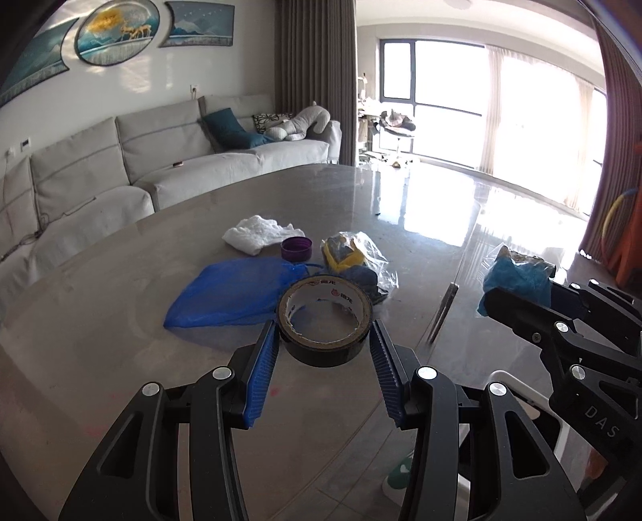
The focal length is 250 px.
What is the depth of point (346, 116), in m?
1.973
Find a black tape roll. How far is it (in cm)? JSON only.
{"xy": [337, 290], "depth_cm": 13.3}
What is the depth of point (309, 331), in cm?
23.5
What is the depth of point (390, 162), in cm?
308.3
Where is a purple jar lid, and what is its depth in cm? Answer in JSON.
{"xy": [295, 248], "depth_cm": 35.4}
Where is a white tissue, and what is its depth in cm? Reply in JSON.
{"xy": [252, 234], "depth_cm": 36.4}
